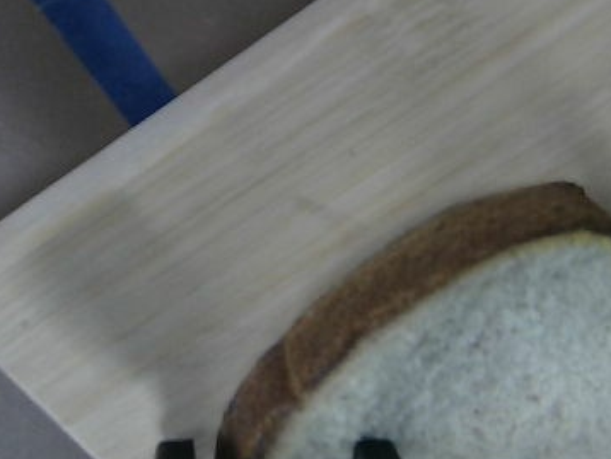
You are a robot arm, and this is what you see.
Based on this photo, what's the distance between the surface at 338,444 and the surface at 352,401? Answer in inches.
About 0.4 inches
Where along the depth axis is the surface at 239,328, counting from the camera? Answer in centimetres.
About 14.7 centimetres
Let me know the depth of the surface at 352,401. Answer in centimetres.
About 14.5 centimetres
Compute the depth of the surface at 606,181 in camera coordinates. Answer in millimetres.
About 153 millimetres
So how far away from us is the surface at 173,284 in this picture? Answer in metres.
About 0.140 metres
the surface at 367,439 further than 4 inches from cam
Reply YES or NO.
YES
